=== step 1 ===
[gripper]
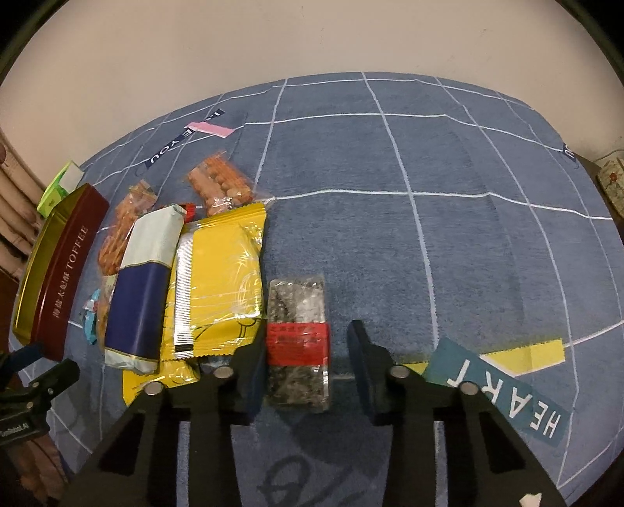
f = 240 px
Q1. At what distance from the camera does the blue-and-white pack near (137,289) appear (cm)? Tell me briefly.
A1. Roughly 12.1 centimeters from the viewpoint.

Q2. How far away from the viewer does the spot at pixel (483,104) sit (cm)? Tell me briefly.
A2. Maybe 22.3 centimeters.

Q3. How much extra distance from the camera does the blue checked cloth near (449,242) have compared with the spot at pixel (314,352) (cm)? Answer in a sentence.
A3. The blue checked cloth near (449,242) is farther by 4.5 centimeters.

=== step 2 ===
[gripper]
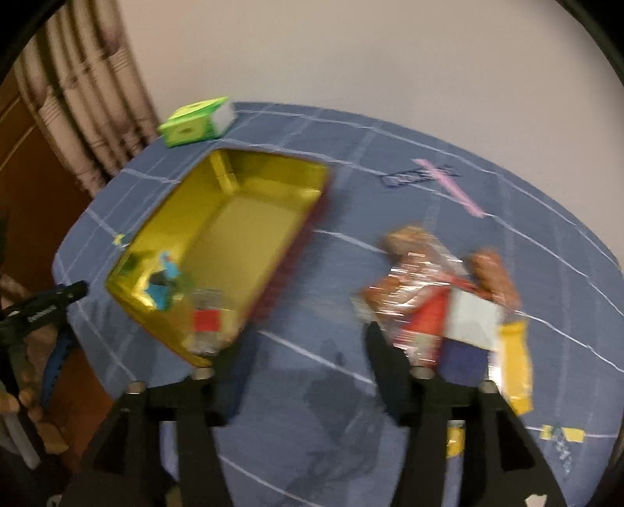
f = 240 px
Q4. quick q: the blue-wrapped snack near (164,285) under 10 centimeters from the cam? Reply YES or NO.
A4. NO

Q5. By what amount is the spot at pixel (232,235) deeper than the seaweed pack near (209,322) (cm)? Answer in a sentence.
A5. My estimate is 8.8 centimeters.

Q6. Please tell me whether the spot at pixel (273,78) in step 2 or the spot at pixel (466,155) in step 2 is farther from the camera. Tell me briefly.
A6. The spot at pixel (273,78) in step 2.

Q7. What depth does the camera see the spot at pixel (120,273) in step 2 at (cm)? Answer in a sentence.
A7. Its depth is about 21.2 centimeters.

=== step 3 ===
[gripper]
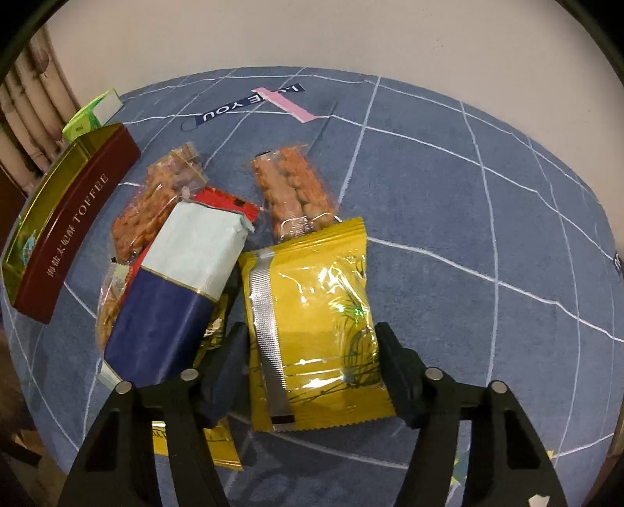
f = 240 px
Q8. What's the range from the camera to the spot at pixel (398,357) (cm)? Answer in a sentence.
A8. It's roughly 8.4 centimeters from the lens.

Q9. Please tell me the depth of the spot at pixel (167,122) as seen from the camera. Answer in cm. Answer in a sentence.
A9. I'd estimate 23.8 centimeters.

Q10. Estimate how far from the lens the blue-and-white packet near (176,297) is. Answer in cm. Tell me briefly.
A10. Somewhere near 9.8 centimeters.

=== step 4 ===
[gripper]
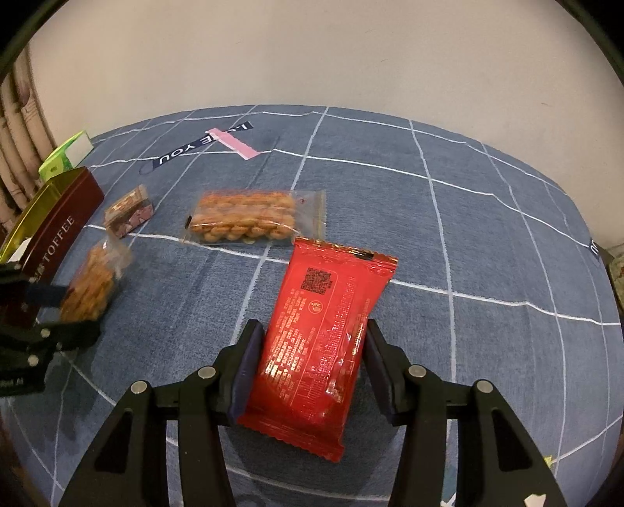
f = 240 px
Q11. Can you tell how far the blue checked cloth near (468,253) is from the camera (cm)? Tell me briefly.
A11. 15.5 centimeters or so.

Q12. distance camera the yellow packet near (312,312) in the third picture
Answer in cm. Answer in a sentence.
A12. The depth is 10.7 centimeters.

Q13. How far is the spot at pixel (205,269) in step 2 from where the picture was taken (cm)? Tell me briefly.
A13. Somewhere near 24.7 centimeters.

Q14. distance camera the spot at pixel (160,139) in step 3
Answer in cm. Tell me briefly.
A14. Approximately 21.9 centimeters.

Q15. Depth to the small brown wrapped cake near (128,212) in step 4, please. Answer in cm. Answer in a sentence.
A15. The depth is 16.1 centimeters.

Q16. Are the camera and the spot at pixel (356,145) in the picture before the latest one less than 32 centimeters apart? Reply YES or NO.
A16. YES

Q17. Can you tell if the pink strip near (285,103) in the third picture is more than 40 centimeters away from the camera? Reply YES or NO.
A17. NO

